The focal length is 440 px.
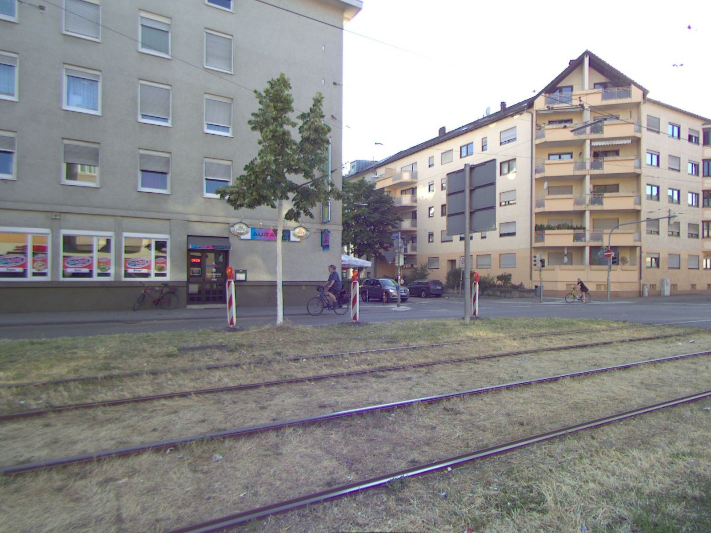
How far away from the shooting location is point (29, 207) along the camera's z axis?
16.6m

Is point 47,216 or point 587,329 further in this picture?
point 47,216

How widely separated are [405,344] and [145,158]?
1492 cm

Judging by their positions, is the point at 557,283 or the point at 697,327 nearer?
the point at 697,327

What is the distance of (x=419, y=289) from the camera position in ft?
119

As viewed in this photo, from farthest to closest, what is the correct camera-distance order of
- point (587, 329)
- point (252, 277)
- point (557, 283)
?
point (557, 283) → point (252, 277) → point (587, 329)

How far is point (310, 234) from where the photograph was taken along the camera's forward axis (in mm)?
21713

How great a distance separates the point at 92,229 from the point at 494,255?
32.9 metres

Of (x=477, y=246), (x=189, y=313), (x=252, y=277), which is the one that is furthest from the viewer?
(x=477, y=246)

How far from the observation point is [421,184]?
50.8m

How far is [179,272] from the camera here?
18.9 meters

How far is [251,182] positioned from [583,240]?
1277 inches

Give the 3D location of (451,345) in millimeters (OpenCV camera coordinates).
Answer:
(1876, 1479, 8434)

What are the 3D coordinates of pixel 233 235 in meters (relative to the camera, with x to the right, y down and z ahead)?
(-5.45, -1.33, 19.96)

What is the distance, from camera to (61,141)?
1709cm

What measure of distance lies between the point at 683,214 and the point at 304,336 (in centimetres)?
4290

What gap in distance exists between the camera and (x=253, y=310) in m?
17.2

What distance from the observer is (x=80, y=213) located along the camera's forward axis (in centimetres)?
1730

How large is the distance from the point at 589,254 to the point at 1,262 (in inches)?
1420

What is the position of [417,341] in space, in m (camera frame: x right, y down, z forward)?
(1.28, 1.47, 8.87)

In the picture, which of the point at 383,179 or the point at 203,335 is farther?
the point at 383,179

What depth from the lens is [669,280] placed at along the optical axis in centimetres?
3738

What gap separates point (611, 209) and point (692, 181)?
10.7 m
